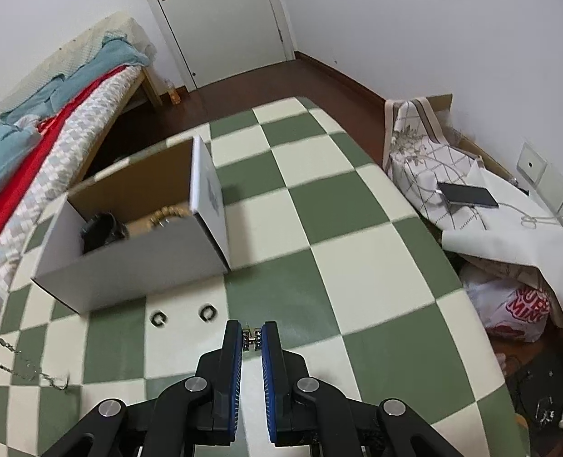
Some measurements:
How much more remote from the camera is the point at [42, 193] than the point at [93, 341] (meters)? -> 0.277
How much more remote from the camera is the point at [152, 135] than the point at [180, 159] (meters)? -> 1.283
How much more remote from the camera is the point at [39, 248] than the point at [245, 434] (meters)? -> 0.182
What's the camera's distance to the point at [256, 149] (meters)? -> 0.335
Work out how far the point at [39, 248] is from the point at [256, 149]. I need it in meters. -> 0.368
